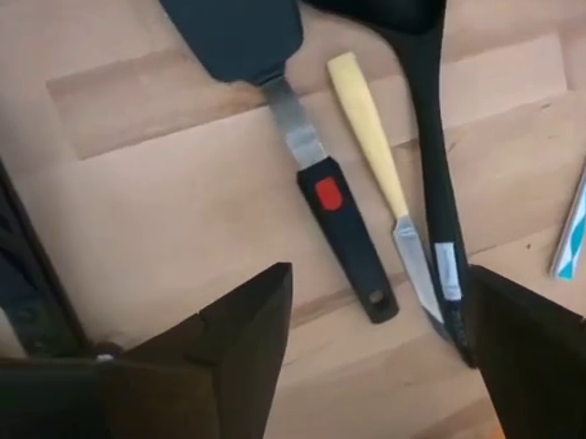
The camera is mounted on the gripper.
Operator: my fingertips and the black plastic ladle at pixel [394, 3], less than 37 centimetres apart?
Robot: yes
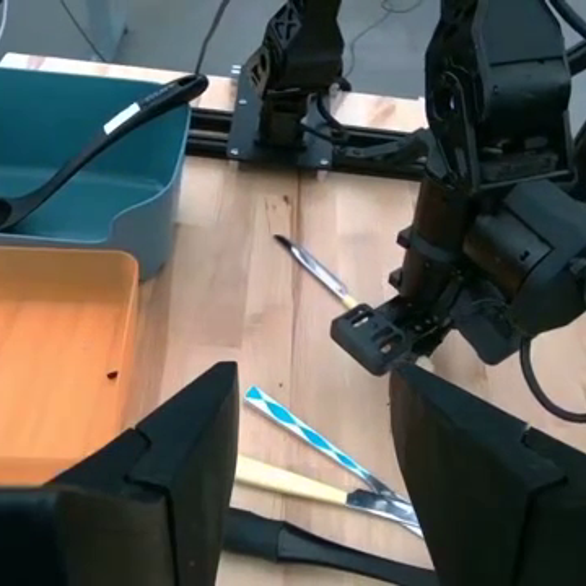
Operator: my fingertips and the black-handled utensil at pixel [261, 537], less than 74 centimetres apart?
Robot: yes
